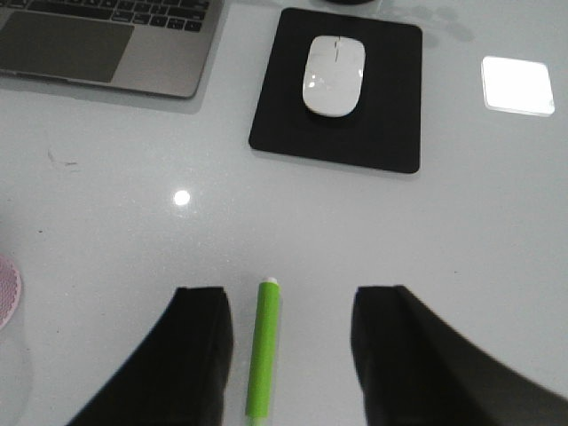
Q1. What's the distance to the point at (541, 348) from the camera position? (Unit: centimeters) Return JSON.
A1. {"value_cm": 34}

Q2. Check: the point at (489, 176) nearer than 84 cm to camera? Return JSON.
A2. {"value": true}

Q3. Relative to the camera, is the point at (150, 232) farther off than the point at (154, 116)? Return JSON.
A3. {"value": false}

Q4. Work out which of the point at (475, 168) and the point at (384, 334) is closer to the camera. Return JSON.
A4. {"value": "point at (384, 334)"}

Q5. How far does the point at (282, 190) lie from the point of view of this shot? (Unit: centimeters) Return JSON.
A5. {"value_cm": 40}

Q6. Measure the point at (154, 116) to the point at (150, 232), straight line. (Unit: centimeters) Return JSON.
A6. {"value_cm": 13}

